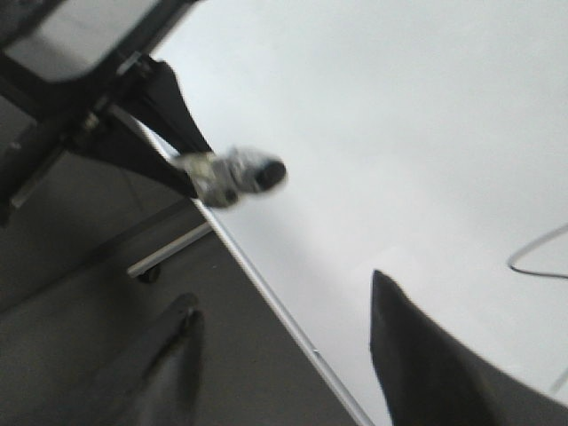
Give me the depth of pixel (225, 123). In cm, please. 52.3 centimeters
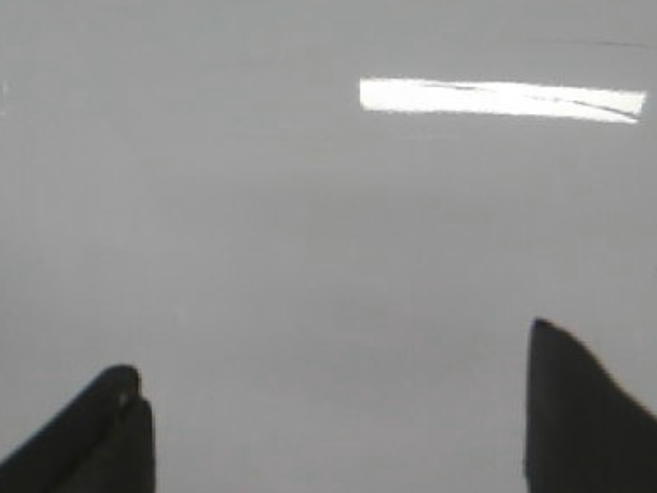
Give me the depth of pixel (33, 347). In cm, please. 42.0 centimeters
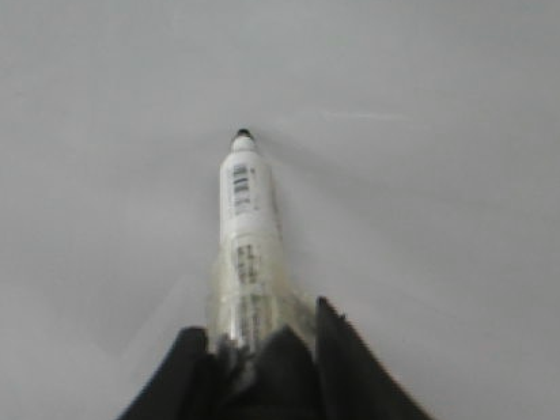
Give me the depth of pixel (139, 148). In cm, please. 23.1 centimeters
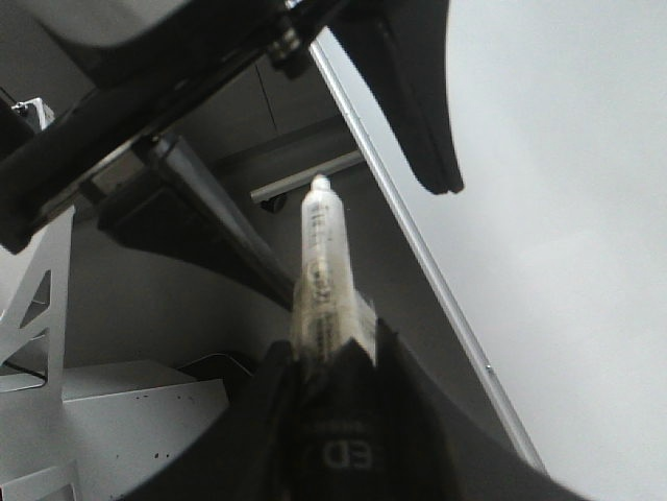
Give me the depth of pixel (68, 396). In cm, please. 60.1 centimeters
